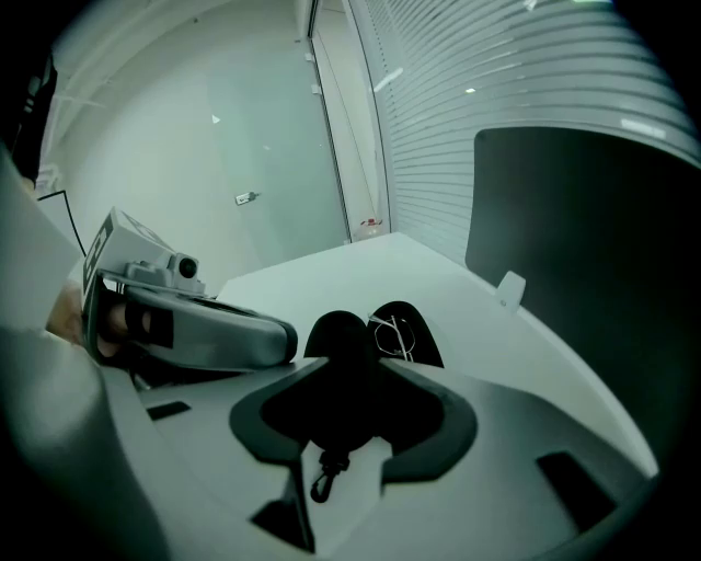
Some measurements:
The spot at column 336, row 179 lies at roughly 1116 millimetres from the camera.
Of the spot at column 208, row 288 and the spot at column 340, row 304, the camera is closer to the spot at column 340, row 304.
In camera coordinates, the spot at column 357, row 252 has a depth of 422 millimetres.
